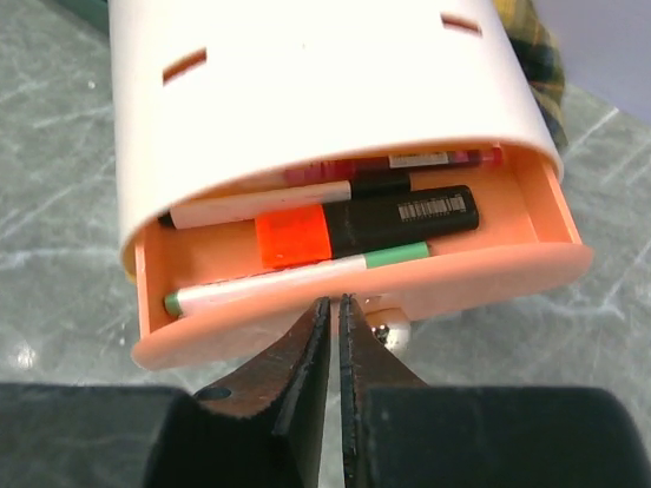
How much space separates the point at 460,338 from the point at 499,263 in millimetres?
237

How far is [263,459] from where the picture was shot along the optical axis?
66mm

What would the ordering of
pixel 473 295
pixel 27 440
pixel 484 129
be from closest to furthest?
pixel 27 440 < pixel 484 129 < pixel 473 295

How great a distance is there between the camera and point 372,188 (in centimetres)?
22.2

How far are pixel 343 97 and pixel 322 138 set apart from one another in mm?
19

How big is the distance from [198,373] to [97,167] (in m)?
0.21

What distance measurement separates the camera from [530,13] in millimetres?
429

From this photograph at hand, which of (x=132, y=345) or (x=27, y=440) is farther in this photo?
(x=132, y=345)

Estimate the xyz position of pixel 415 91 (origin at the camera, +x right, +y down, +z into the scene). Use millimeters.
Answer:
(33, -56, 170)

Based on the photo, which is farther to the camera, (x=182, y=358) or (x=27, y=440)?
(x=182, y=358)

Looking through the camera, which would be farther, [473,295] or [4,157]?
[4,157]

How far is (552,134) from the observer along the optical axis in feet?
1.25

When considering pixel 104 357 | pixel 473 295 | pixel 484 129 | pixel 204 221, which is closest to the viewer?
pixel 484 129

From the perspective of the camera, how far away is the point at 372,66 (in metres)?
0.17

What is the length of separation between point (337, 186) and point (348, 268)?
0.151ft

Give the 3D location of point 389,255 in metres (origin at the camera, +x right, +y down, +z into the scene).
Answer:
(0.028, 0.005, 0.196)

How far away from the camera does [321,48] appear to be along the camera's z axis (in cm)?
17.4

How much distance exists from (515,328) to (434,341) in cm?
7.3

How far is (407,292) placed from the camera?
17.7cm

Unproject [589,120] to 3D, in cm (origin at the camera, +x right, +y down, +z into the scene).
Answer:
(26.5, -12.4, 45.1)

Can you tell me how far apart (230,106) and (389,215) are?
0.08 metres

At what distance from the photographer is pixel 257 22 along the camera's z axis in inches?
7.08

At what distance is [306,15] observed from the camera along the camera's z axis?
179 mm
